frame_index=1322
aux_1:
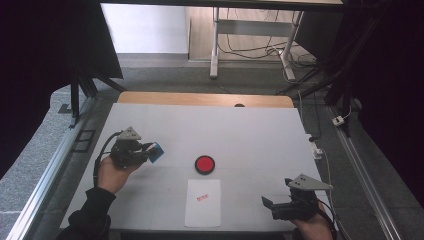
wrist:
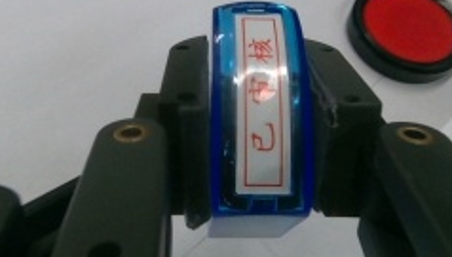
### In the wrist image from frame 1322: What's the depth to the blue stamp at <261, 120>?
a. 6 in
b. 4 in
b

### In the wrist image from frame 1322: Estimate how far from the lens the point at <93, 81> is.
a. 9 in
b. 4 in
a

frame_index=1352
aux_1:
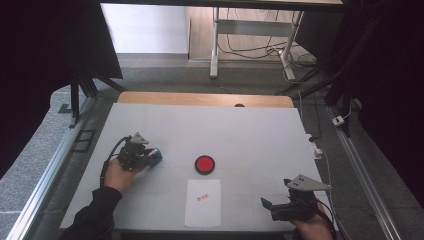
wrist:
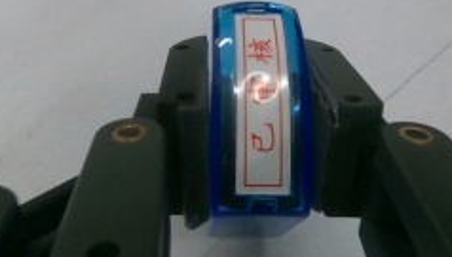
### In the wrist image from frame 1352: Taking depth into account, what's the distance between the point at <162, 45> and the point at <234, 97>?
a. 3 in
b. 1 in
a

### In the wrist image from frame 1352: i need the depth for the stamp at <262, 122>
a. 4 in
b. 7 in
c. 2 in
a

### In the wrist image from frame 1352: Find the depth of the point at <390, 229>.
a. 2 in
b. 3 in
b

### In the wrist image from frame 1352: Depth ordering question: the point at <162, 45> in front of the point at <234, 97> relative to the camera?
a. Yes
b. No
b

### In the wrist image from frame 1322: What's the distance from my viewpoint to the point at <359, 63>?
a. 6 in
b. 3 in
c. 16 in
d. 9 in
d

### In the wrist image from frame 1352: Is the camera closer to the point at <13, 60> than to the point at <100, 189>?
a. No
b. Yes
a

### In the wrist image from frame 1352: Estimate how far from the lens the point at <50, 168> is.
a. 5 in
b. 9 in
a

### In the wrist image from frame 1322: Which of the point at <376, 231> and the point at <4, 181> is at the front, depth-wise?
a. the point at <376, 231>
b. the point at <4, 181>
a

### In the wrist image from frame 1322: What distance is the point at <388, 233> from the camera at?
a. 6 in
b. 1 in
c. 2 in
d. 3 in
d

